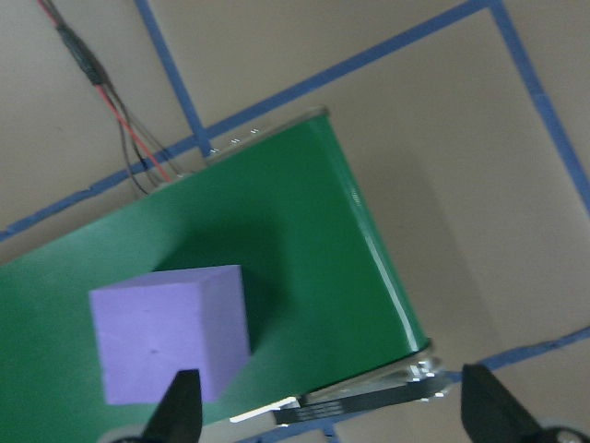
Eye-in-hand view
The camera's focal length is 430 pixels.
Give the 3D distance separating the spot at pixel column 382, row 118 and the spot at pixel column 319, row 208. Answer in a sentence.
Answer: The spot at pixel column 319, row 208 lies at a distance from the spot at pixel column 382, row 118 of about 0.101 m.
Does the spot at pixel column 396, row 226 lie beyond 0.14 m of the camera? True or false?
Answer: true
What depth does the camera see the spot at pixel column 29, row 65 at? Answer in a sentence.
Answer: The distance from the camera to the spot at pixel column 29, row 65 is 0.358 m.
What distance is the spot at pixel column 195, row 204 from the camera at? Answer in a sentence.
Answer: From where the picture was taken, the spot at pixel column 195, row 204 is about 0.266 m away.
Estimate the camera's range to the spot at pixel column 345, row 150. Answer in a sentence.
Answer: The spot at pixel column 345, row 150 appears at a camera distance of 0.317 m.
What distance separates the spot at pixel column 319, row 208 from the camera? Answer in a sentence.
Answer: From where the picture was taken, the spot at pixel column 319, row 208 is about 0.253 m away.
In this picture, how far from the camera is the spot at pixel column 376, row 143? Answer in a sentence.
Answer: Looking through the camera, the spot at pixel column 376, row 143 is about 0.313 m away.
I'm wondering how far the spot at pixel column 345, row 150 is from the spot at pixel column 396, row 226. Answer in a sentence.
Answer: The estimated distance from the spot at pixel column 345, row 150 to the spot at pixel column 396, row 226 is 0.068 m.
